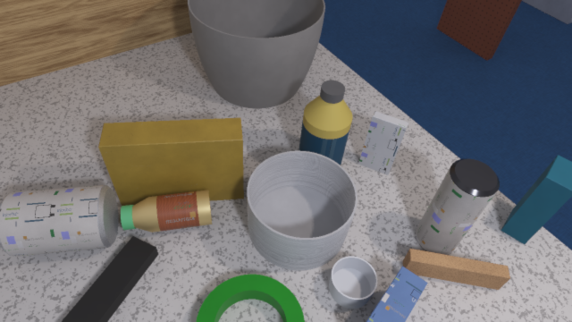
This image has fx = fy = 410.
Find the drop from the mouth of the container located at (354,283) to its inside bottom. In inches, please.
1.0
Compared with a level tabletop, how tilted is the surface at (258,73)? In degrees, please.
83
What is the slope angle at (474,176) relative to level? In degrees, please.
0
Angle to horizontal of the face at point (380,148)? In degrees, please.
90
